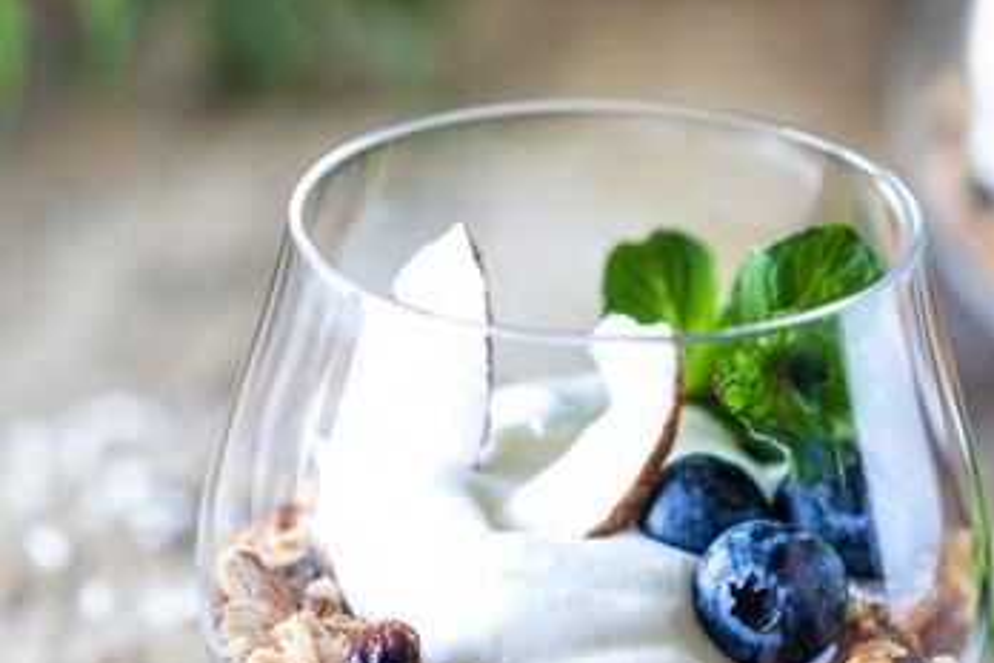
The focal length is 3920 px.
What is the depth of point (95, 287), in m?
0.660
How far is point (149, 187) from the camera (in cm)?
70.8
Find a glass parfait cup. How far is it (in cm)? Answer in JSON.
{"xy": [544, 555], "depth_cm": 41.7}
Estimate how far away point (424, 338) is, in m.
0.417
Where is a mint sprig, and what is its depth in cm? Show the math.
Location: (758, 367)
Edge pixels: (655, 232), (855, 427)
Apparent size = sqrt((855 - 655)^2 + (427 - 232)^2) = 279 px
Actual size ≈ 3.1 cm
Distance = focal length * actual size / apparent size = 3920 * 3.1 / 279 = 43.6 cm
